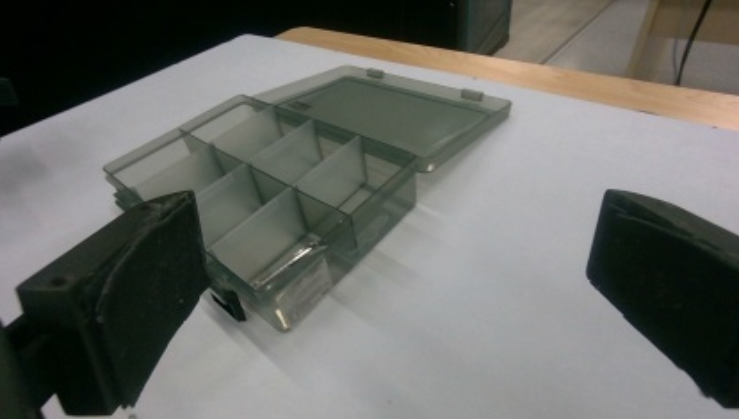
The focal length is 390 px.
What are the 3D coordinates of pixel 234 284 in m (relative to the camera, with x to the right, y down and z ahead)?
(-0.069, 0.038, 0.197)

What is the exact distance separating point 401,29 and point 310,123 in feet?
4.547

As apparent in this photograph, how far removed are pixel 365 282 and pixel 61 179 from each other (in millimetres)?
326

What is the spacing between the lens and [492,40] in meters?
1.819

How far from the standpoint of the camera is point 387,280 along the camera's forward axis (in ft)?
0.750

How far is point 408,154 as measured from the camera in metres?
0.248

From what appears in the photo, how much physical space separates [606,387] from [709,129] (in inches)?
9.29

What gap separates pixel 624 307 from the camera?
0.081m

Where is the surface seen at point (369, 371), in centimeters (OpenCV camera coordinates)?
(0.0, 8.0, 19.0)

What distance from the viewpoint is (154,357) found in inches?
2.67

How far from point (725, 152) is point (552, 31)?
2299mm

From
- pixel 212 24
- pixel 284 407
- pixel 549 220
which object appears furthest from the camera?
pixel 212 24

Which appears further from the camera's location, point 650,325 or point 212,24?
point 212,24

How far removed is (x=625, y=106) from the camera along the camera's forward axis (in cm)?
36.1

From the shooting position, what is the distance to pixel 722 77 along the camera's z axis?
59.10 inches

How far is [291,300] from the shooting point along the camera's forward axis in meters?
0.199

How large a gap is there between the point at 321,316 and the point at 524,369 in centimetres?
10.7

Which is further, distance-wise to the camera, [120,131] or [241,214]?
[120,131]

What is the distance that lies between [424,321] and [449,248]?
0.053 metres

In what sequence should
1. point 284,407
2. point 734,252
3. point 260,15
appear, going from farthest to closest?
point 260,15
point 284,407
point 734,252

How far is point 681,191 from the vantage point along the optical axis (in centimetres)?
24.7

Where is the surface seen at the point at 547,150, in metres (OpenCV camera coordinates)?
(0.137, -0.045, 0.297)

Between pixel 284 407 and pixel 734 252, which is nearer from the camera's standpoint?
pixel 734 252
